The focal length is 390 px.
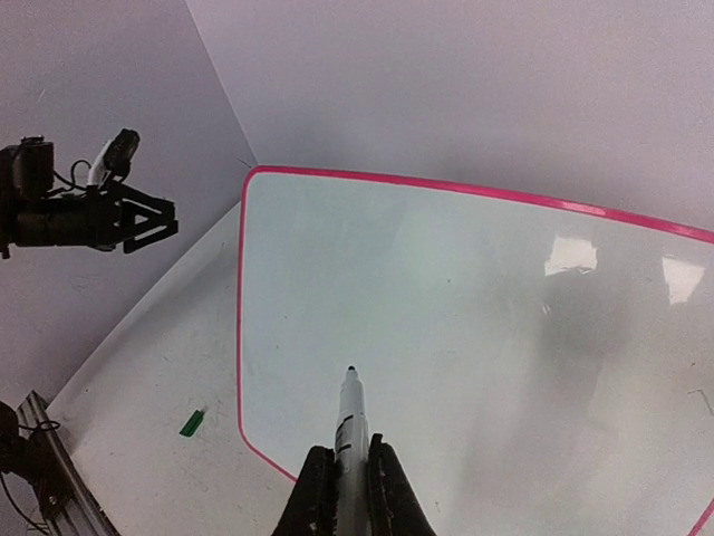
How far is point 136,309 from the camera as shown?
0.70 metres

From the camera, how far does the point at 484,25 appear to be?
43.2cm

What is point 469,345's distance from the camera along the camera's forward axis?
0.22 m

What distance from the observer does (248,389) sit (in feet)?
1.22

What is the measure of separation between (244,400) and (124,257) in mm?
511

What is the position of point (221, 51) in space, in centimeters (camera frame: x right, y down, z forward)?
(-27.7, -47.4, 72.0)

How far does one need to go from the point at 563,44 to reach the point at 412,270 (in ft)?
1.35

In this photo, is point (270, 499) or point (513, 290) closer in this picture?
point (513, 290)

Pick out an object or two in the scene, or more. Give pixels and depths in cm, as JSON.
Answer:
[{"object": "white marker", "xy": [348, 429], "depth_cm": 9.7}]

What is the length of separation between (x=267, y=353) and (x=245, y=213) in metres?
0.13

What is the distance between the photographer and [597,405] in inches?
7.07

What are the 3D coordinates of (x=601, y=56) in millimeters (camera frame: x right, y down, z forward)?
(328, -275, 371)

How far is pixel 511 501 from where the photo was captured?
214 millimetres

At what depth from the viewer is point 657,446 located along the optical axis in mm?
155

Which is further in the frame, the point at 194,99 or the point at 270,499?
the point at 194,99

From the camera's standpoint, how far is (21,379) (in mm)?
541

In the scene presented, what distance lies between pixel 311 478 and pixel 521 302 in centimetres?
16.5
